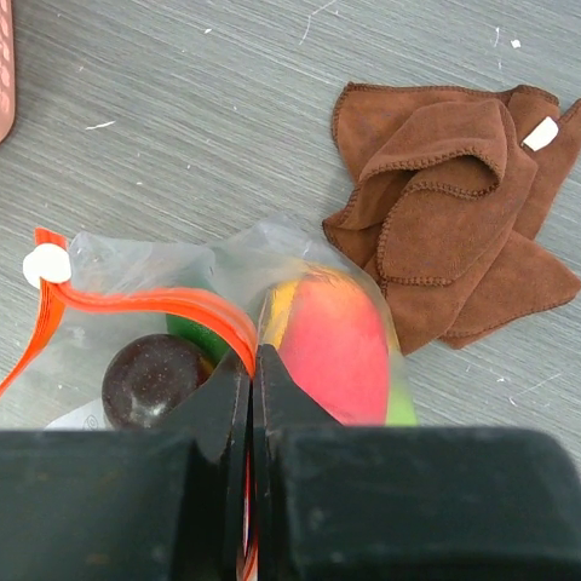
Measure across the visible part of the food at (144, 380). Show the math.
True span: about 5.9 cm
Endpoints: (105, 412), (191, 344)
Span in pixels = sqrt((191 - 105)^2 + (412 - 344)^2) = 110 px
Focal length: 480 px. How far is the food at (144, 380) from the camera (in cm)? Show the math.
Distance from the camera = focal length * true span / span in pixels = 480 * 5.9 / 110 = 25.7 cm
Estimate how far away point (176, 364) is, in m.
0.259
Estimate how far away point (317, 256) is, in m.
0.367
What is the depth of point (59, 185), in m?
0.388
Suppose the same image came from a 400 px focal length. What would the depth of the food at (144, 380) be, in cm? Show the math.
Distance from the camera = focal length * true span / span in pixels = 400 * 5.9 / 110 = 21.5 cm
